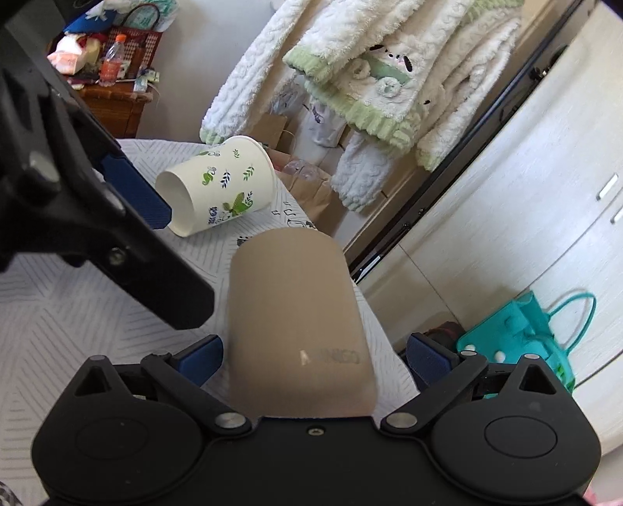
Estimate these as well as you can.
Estimate depth: the spot at pixel (461,234). About 713 millimetres
Report the depth value at the spot at pixel (535,191). About 553 millimetres
Tell me which of the spot at pixel (136,116) and the spot at pixel (334,127) sits nearer to the lens. The spot at pixel (136,116)
At what distance from the camera does the spot at pixel (76,308) appear? About 125 millimetres
the depth at the spot at pixel (300,233)? About 143 millimetres
please estimate depth for the spot at pixel (278,185) About 313 millimetres
